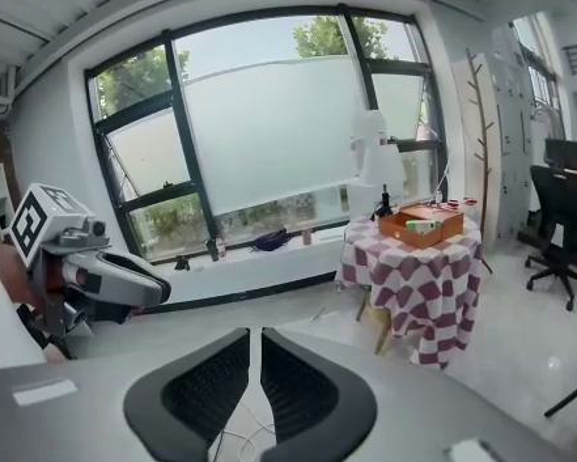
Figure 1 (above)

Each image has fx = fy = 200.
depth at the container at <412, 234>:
0.67 metres
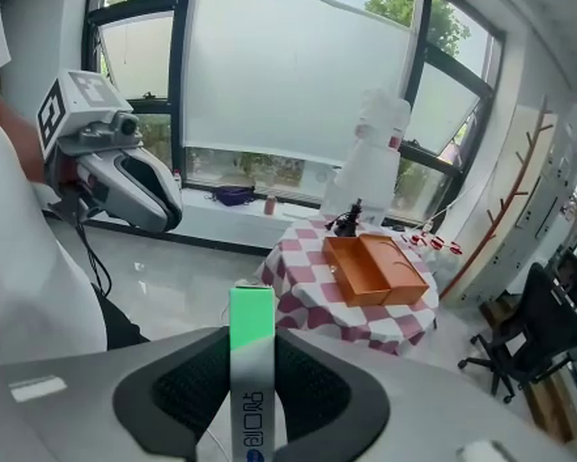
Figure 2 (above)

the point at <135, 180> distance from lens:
0.14 metres
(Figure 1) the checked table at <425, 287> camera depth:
0.64 metres
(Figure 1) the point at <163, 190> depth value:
1.60 metres
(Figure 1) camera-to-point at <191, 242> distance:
1.83 metres
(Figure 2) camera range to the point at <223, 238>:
1.55 metres
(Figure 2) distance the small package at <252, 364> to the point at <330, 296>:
0.46 metres
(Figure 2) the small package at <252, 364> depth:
0.09 metres
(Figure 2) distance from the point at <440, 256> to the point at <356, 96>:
1.42 metres
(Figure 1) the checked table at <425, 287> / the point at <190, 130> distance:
1.88 metres
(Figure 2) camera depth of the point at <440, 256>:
1.48 metres
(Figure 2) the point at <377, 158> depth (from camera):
0.59 metres
